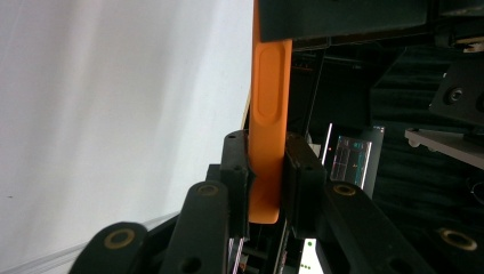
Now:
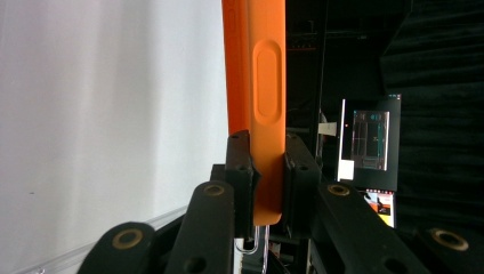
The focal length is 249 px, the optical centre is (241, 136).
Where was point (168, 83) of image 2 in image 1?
[166, 95]
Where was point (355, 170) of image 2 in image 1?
hidden
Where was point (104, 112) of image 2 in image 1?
[99, 119]
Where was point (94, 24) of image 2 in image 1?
[104, 32]
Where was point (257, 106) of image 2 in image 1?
moved
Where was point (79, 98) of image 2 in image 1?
[77, 104]
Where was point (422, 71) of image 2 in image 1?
[407, 108]
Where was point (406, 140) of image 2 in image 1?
[383, 172]
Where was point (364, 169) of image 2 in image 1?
hidden
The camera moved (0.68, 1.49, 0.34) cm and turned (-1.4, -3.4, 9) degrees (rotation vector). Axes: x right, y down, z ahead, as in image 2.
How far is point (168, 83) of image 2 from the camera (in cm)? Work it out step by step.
Match in image 1: (166, 95)
Lens distortion: small
Without the rotation = (166, 95) rotated by (1.4, 3.4, -9) degrees = (176, 100)
Shift in y = 100 − 83 = 17 px
Pixels from centre = 100 − 136 = -36 px
Depth = (focal length × move down − pixels from centre × move ahead) ÷ shift = (249 × 1.49 − (-36) × 0.34) ÷ 17 = (371.01 − (-12.24)) ÷ 17 = 383.25 ÷ 17 = 22.5 cm
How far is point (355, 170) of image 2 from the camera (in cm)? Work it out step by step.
Match in image 1: hidden, so can't triangulate
Estimated depth ≈ 155.9 cm
